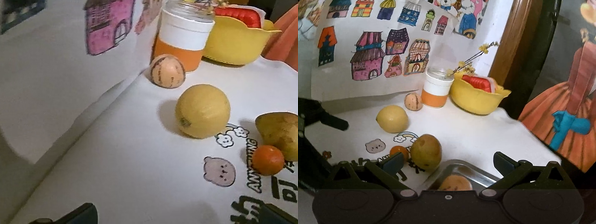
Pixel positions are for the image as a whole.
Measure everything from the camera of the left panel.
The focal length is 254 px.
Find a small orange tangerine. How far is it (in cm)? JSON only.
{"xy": [269, 159], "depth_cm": 23.3}
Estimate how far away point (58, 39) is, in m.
0.141
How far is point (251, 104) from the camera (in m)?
0.369
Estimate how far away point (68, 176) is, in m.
0.186
